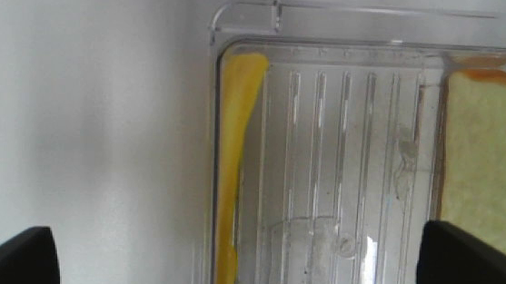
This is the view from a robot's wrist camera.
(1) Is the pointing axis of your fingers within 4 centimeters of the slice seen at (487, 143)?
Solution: No.
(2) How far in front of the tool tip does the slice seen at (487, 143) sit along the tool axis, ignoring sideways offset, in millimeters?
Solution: Roughly 56 millimeters.
